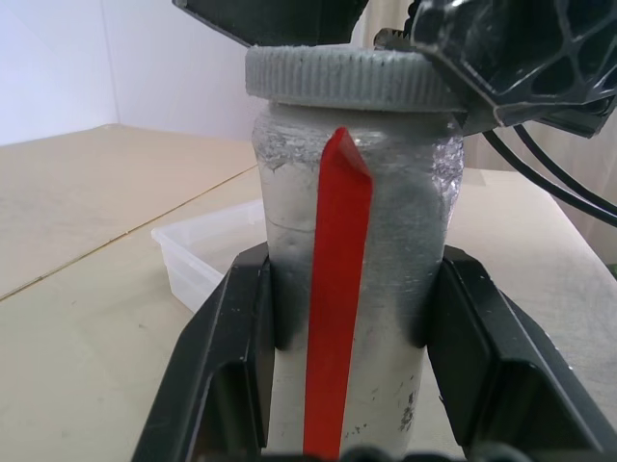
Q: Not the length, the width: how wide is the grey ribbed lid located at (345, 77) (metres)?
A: roughly 0.010 metres
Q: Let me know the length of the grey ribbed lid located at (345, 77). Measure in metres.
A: Best guess, 0.036 metres.
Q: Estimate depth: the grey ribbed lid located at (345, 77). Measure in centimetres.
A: About 6.1 centimetres.
